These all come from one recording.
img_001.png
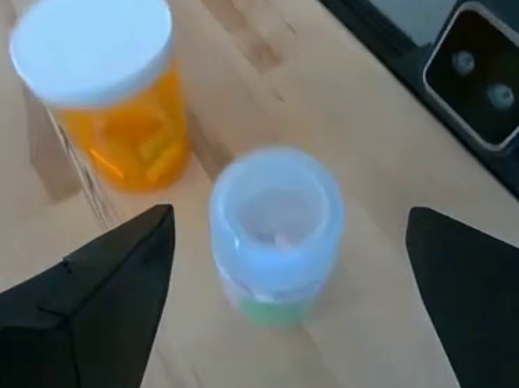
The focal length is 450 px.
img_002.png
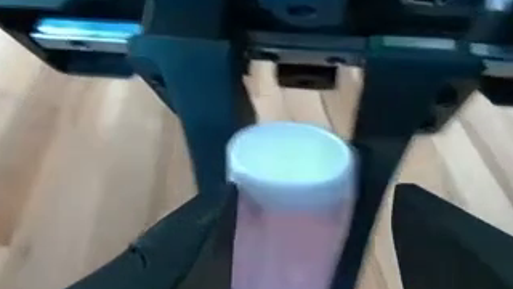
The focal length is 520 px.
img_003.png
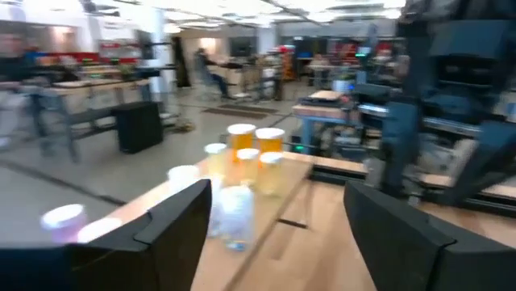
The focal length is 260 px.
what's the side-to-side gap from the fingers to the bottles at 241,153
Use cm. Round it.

Left by 4 cm.

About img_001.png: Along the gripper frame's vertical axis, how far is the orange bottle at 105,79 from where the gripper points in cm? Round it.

Up by 3 cm.

